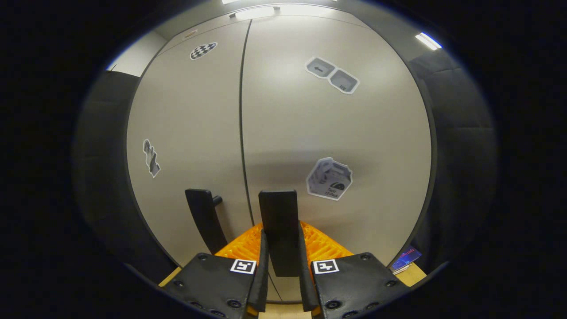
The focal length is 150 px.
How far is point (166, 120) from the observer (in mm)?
136

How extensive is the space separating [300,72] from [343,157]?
0.392ft

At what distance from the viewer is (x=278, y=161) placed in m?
0.143

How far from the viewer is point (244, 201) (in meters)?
0.151

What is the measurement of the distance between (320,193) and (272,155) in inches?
2.74

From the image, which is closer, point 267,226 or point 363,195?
point 267,226

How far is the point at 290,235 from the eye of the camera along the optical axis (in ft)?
0.359

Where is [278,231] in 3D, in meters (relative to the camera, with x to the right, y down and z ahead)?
(-0.005, 0.067, 0.109)

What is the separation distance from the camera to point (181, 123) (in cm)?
13.8

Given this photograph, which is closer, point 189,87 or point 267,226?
point 267,226

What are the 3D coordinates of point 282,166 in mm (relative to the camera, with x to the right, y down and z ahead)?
(-2, 4, 143)

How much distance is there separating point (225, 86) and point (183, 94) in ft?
0.216

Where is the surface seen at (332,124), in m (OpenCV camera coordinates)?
(0.050, -0.045, 0.140)

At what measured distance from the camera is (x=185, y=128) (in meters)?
0.139

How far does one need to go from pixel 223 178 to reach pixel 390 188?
0.211m

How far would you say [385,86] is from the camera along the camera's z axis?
13.4cm

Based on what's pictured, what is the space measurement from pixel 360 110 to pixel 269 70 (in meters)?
0.117

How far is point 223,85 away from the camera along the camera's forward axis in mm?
135

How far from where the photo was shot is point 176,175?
0.146 metres

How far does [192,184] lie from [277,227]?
11.9cm

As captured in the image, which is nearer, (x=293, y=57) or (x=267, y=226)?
(x=267, y=226)
